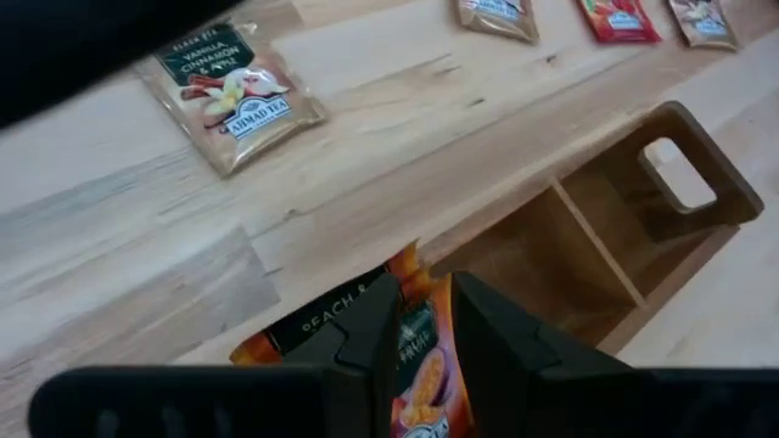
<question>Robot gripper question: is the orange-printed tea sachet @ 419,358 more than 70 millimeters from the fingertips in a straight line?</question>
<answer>no</answer>
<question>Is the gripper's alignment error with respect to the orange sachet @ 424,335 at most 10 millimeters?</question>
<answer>no</answer>
